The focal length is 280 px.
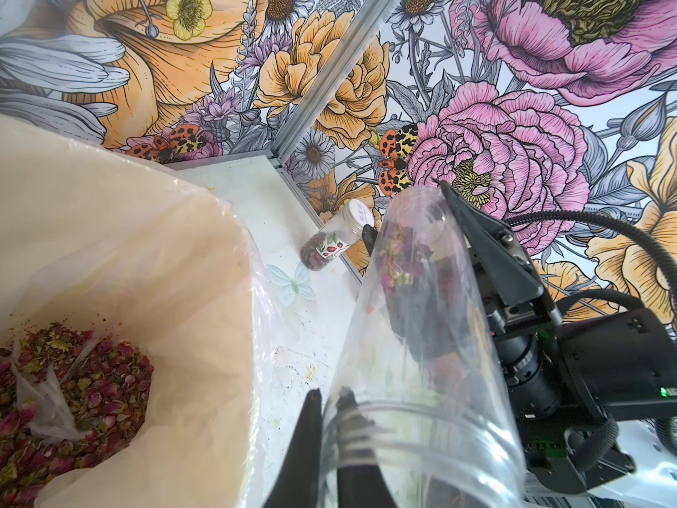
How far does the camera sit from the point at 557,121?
19.18 inches

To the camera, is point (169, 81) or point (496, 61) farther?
point (496, 61)

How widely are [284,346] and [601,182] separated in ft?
1.957

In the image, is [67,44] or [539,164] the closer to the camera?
[67,44]

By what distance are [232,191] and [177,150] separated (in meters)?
0.118

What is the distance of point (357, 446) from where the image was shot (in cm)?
7.0

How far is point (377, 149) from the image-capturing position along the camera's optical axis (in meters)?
0.657

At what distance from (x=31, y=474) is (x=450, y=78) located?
742mm

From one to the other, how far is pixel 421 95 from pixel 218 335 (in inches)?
22.85

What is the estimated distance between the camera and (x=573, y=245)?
0.532m

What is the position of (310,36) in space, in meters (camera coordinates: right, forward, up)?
(-0.052, 0.522, 0.382)

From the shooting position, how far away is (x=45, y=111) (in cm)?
32.1

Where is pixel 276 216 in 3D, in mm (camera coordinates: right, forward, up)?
(-138, 631, 79)

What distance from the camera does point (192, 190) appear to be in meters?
0.202

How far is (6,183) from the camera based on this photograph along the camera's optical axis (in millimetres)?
164

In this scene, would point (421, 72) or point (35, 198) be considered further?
point (421, 72)

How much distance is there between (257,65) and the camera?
1.619ft
